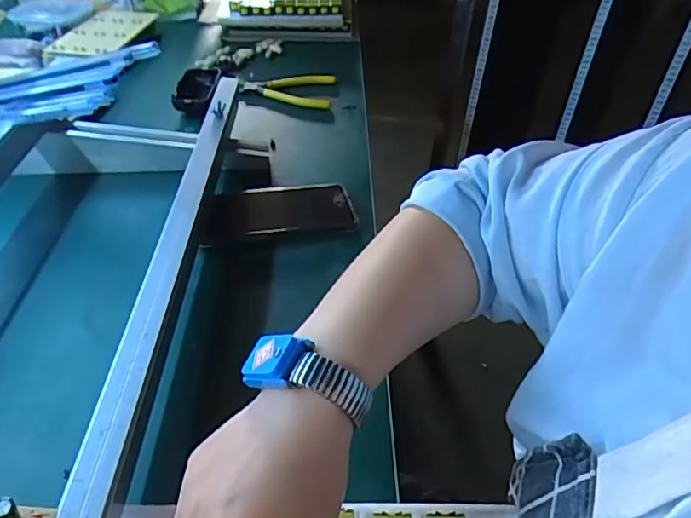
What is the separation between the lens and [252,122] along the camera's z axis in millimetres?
705

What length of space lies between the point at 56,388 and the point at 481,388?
811mm

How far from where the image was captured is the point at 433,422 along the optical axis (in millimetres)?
1013

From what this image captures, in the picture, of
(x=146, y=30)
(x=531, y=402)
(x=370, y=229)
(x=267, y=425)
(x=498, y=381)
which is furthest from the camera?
(x=498, y=381)

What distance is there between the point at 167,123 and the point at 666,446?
2.135 feet

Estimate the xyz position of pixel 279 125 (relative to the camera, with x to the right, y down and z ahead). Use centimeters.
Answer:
(-8.8, -17.6, 70.0)

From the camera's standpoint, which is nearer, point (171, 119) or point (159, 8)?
point (171, 119)

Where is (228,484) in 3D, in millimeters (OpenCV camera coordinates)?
(-53, 103, 240)

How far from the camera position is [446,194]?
13.31 inches

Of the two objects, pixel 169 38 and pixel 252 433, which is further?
pixel 169 38

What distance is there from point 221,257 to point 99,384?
160mm

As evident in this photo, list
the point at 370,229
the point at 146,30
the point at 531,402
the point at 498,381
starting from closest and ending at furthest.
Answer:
the point at 531,402 → the point at 370,229 → the point at 146,30 → the point at 498,381

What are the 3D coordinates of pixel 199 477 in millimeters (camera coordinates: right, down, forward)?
(-70, 104, 251)

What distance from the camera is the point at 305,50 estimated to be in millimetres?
937

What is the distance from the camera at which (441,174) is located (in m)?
0.366

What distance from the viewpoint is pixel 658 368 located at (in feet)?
0.787

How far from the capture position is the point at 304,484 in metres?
0.247

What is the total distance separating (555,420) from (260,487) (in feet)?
0.515

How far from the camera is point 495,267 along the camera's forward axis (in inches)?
13.05

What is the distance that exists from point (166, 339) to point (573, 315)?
10.26 inches

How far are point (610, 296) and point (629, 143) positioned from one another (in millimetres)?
80

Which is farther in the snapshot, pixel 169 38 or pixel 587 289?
pixel 169 38

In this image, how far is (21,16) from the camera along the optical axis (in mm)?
805
